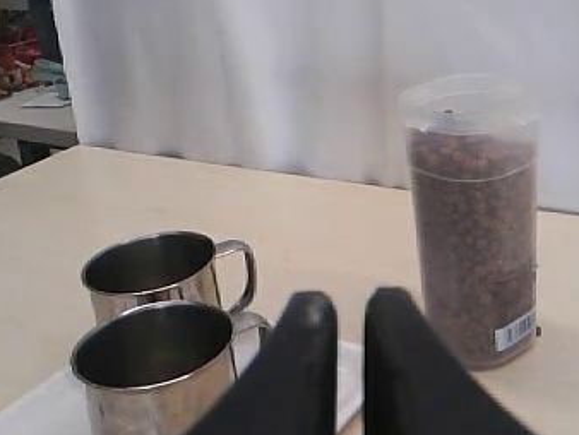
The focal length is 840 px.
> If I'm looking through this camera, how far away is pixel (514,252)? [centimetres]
~49.1 cm.
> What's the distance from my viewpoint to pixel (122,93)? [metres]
~0.970 m.
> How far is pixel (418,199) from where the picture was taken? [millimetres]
~492 mm.
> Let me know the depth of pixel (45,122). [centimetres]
~119.0 cm.
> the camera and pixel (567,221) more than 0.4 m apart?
Yes.
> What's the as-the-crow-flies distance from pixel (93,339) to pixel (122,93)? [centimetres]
~57.6 cm.
